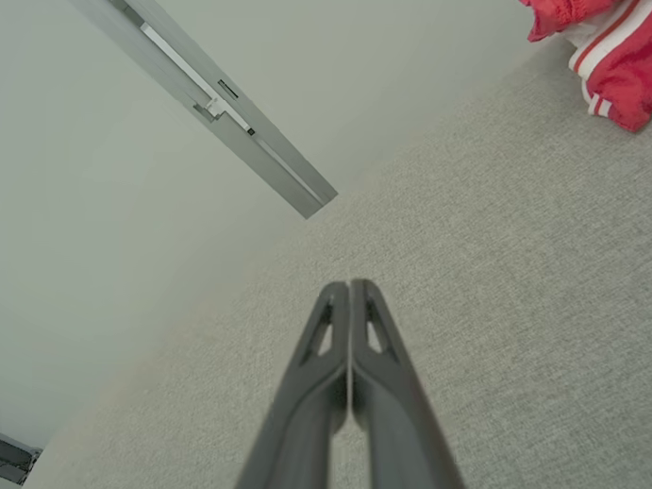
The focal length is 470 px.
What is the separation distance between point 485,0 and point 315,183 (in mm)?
372

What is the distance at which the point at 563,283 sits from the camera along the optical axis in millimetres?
212

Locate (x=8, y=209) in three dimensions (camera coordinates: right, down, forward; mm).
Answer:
(-550, -62, 807)

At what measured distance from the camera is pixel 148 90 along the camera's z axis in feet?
2.33

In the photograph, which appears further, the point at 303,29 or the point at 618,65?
the point at 303,29

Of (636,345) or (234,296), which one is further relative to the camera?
(234,296)

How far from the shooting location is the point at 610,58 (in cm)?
23.8

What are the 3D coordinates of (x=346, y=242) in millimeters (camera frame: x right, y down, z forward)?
(17, -2, 379)

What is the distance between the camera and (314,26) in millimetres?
666

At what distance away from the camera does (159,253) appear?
2.849 ft

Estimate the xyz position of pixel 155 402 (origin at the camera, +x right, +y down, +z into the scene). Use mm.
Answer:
(-162, 150, 439)

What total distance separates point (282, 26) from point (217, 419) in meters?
0.55

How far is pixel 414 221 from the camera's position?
0.33m

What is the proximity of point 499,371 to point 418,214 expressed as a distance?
0.15 m

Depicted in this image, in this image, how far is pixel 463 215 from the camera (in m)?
0.29

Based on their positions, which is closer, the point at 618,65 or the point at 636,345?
the point at 636,345

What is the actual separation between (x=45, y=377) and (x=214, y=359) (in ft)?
2.77

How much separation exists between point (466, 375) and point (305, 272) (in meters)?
0.20

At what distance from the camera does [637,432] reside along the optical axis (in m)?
0.16

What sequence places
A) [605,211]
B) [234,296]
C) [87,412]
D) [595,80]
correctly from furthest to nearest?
[87,412], [234,296], [595,80], [605,211]

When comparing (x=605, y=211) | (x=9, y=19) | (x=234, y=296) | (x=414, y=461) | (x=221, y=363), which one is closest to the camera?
(x=414, y=461)

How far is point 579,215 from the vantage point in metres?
0.23

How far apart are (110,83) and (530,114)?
62.1cm
